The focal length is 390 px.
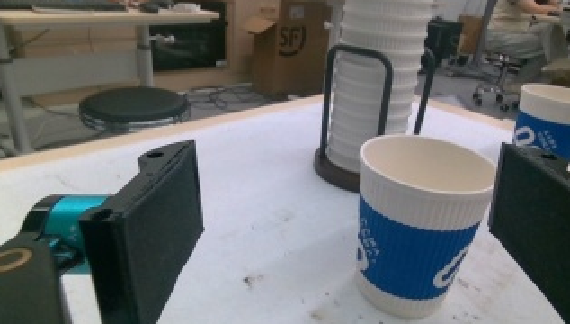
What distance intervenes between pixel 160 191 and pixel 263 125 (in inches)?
16.92

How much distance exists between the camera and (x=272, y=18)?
9.316ft

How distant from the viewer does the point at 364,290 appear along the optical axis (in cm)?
24.1

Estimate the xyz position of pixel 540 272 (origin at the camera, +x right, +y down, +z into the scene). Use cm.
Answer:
(5.7, 2.5, 8.3)

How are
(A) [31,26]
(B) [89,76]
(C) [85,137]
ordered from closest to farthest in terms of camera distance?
1. (A) [31,26]
2. (B) [89,76]
3. (C) [85,137]

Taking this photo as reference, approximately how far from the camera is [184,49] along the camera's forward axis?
2733 mm

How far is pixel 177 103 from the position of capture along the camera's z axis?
4.074 ft

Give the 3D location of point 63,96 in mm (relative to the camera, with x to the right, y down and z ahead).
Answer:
(-1234, -368, 2261)

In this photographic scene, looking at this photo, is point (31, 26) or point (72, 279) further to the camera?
point (31, 26)

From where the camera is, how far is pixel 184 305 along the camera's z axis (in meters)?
0.232

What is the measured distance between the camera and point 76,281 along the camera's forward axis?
245 millimetres

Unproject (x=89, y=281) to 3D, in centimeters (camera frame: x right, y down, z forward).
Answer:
(-11.9, 7.3, 24.5)

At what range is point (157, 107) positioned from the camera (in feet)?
3.928

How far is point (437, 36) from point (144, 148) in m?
3.740

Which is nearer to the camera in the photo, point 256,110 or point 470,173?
point 470,173

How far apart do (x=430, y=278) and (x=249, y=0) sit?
2.956 meters

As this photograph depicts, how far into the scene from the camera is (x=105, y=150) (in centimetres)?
41.4

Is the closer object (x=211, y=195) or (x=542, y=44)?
(x=211, y=195)

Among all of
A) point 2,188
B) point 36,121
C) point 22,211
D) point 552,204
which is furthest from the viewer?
point 36,121

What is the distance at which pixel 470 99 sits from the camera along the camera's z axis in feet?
10.233

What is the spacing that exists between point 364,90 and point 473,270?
17.0cm

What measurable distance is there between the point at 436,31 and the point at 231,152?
364.0cm
